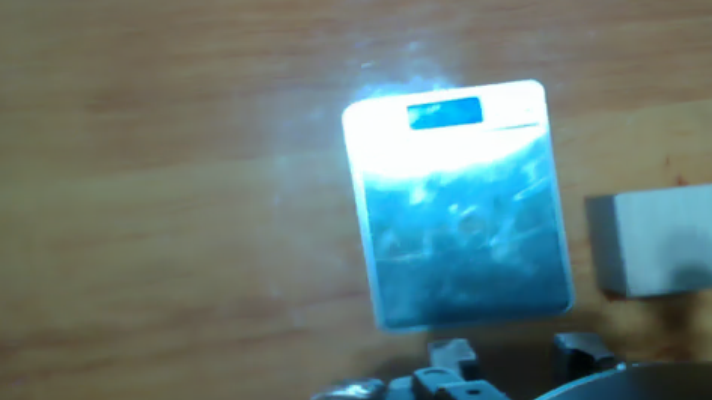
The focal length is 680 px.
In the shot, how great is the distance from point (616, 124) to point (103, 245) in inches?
11.42

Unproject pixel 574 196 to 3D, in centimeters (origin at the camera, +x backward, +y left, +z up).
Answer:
(-36.6, -11.9, 0.2)

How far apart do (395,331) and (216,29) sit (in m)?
0.193

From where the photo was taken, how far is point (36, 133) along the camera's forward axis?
390 millimetres

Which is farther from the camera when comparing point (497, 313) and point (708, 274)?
point (497, 313)

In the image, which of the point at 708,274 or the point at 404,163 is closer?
the point at 708,274

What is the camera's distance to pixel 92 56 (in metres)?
0.388

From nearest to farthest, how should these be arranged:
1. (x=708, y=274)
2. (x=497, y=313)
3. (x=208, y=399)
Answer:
(x=708, y=274)
(x=497, y=313)
(x=208, y=399)

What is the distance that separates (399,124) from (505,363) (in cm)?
14.2

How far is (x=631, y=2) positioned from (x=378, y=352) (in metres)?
0.236

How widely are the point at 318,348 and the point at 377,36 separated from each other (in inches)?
6.88

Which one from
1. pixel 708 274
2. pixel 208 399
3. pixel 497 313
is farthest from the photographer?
pixel 208 399

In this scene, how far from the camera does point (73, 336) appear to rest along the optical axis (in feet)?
1.274

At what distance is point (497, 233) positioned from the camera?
0.356 metres

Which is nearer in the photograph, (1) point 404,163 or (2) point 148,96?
(1) point 404,163

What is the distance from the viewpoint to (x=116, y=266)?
1.268 feet

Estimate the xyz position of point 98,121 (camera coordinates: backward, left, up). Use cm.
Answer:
(-38.7, 14.2, 4.4)

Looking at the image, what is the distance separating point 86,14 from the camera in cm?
38.8

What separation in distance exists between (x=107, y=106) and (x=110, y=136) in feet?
0.055

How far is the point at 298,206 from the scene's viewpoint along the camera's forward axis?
378mm

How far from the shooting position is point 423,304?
1.180ft

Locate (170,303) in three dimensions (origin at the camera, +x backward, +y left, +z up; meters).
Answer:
(-0.384, 0.102, -0.057)

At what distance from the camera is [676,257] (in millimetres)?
315
